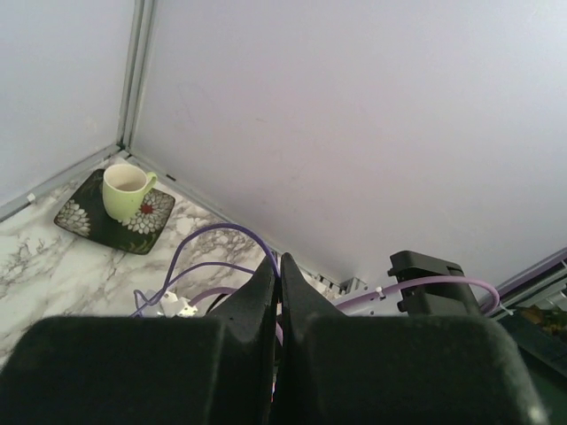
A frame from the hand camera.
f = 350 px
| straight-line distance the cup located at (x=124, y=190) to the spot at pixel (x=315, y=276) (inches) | 20 |
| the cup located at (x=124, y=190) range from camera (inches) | 29 |
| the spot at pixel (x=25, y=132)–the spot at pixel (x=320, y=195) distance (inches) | 24 |
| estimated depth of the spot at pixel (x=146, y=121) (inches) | 36 |
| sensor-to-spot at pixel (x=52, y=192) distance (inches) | 29 |
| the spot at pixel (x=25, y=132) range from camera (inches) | 26 |
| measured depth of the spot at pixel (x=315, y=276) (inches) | 37 |
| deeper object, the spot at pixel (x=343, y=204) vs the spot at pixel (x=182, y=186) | spot at pixel (x=182, y=186) |
